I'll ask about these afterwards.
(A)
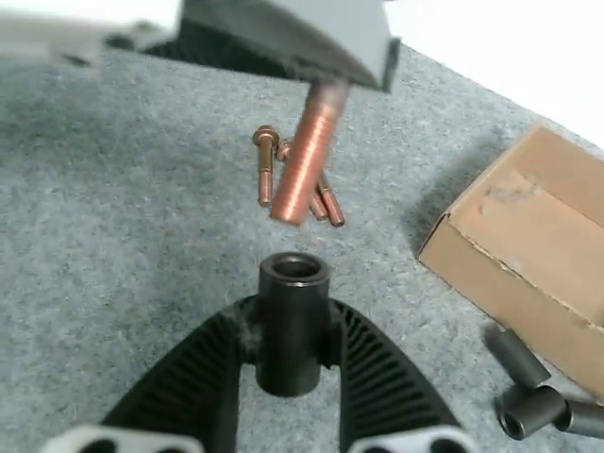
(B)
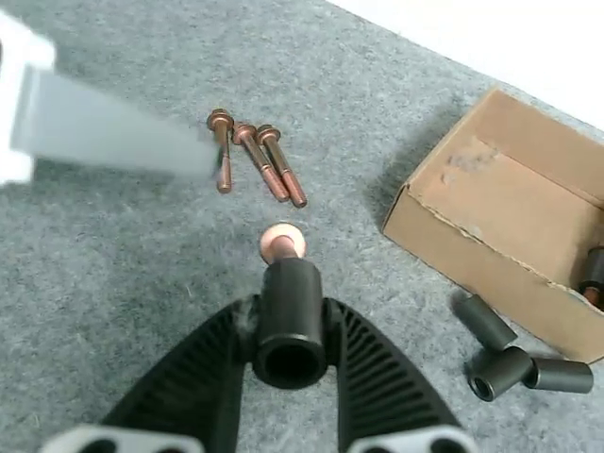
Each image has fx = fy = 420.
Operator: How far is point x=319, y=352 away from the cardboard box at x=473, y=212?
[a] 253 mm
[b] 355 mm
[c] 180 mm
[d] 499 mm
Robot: a
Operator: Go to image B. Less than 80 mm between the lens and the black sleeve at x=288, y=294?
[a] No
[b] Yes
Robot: a
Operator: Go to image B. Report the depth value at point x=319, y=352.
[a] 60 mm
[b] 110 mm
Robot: b
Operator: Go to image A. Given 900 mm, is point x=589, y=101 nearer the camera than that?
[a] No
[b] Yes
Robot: b
